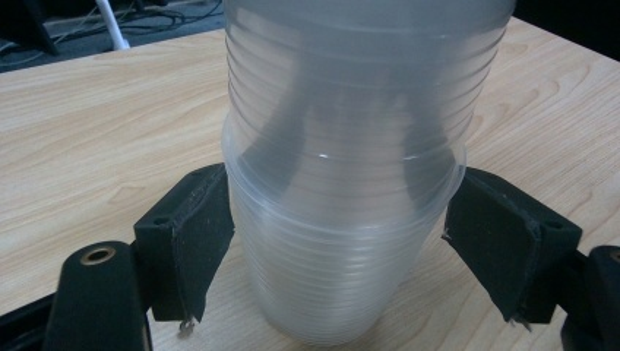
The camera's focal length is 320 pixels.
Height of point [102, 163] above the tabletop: 0 cm
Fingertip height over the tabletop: 7 cm
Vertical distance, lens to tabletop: 16 cm
